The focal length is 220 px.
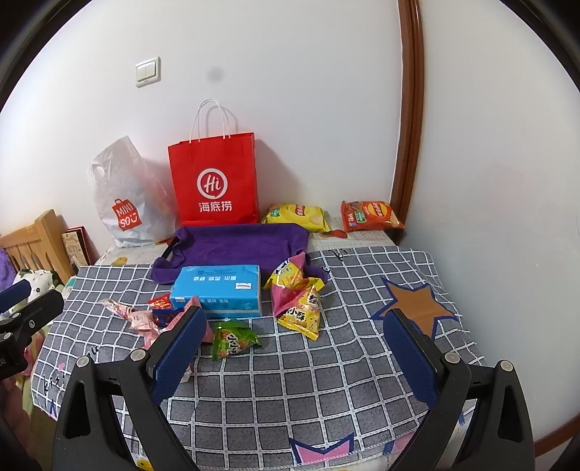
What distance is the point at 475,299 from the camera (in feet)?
1.263

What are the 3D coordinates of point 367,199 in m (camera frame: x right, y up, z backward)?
(0.248, 0.158, -0.721)

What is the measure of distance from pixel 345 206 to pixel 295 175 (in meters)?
0.181

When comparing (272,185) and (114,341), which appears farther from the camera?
(272,185)

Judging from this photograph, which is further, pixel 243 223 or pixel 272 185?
pixel 272 185

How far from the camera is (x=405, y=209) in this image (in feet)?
2.257

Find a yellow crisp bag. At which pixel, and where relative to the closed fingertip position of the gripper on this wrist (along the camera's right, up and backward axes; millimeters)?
(297, 215), offset (5, 123, -502)

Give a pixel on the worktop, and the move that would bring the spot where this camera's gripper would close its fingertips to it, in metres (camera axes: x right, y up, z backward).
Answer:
(362,237), offset (0.195, 0.063, -0.495)

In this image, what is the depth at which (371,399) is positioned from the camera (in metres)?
0.233

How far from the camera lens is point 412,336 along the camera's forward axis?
0.079m

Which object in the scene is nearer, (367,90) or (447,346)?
(447,346)

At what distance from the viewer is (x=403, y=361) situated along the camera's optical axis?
81 millimetres

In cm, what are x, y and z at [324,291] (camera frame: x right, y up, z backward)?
(5.7, -8.7, -42.6)

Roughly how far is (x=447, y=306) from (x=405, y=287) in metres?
0.104

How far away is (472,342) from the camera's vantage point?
29.7 centimetres

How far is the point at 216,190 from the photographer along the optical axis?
546 millimetres

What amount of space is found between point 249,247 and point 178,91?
1.656ft

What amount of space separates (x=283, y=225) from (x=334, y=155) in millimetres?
268

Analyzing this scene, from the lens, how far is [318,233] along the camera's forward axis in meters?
0.628

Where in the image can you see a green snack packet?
(231,338)

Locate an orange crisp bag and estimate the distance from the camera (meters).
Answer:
(369, 215), 0.652 meters
